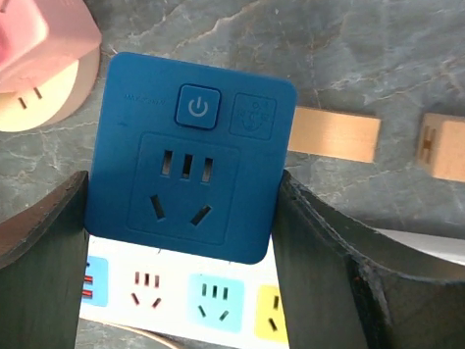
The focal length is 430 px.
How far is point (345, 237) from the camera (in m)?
0.09
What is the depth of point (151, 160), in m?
0.13
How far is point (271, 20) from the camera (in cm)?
24.5
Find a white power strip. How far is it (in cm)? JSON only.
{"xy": [144, 284], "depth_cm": 25.7}
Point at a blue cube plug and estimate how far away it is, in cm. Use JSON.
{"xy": [196, 120], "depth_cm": 12.5}
